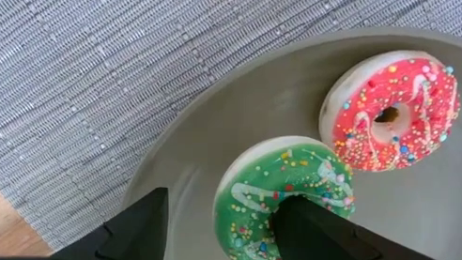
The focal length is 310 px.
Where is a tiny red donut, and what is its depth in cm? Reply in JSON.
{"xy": [390, 110], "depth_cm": 11.7}
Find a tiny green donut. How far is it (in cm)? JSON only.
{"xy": [289, 166], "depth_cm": 9.6}
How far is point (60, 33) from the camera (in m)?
0.121
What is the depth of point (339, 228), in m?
0.072
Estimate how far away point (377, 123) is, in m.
0.118
